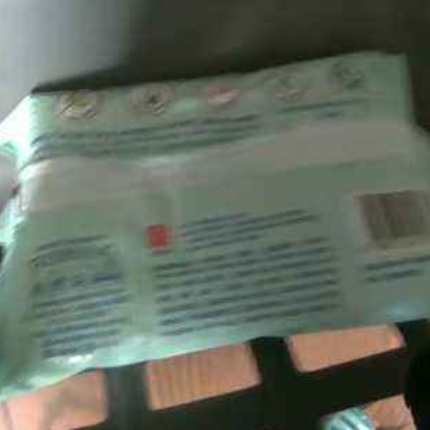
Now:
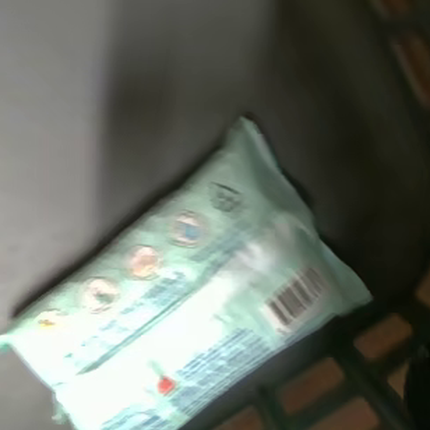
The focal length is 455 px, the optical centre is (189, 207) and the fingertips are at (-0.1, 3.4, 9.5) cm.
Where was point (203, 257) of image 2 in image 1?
[292, 109]
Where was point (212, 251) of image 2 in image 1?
[306, 107]
